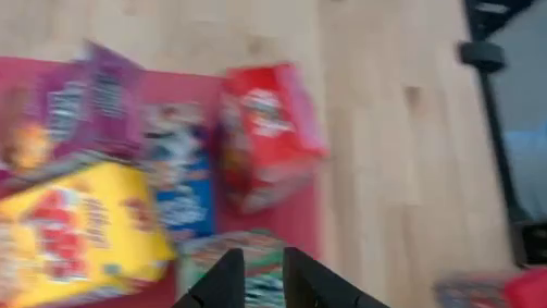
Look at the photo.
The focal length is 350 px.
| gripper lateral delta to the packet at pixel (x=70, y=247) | 10.8 centimetres to the left |
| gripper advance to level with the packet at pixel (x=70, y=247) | 9.5 centimetres |
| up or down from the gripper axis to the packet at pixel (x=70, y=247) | down |
